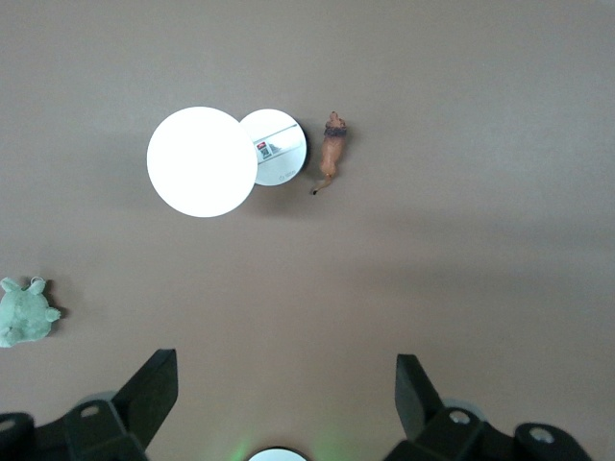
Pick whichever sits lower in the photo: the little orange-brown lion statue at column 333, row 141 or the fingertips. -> The fingertips.
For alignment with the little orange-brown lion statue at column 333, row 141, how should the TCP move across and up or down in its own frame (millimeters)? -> 44 millimeters right and 165 millimeters up.
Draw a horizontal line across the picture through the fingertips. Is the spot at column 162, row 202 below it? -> No.
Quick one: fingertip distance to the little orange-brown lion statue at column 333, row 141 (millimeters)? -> 434 millimeters.
